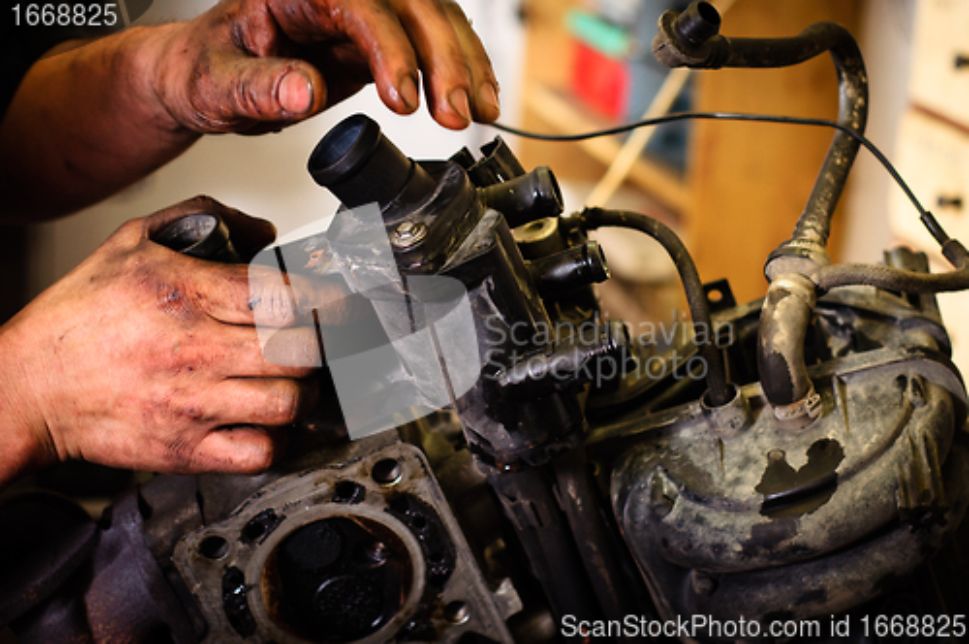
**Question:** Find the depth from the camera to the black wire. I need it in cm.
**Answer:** 56.0 centimeters

